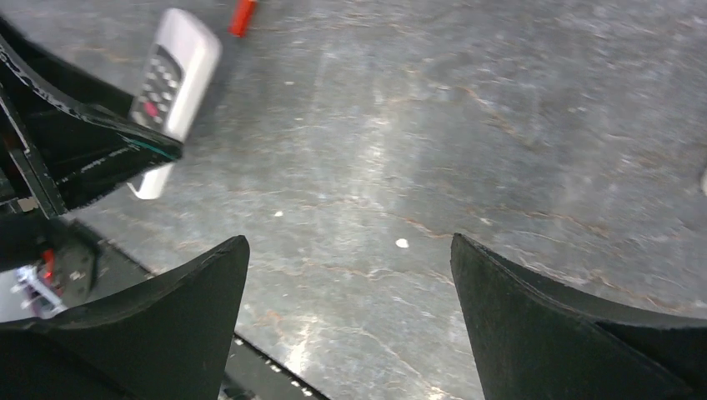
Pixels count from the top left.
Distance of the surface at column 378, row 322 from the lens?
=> about 0.259m
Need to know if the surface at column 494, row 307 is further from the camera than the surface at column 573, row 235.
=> nope
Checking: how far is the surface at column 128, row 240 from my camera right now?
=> about 0.356m
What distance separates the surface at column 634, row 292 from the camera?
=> about 0.193m
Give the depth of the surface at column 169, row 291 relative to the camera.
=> about 0.087m
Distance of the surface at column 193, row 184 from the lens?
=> about 0.307m
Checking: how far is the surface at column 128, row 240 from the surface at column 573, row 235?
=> about 0.380m
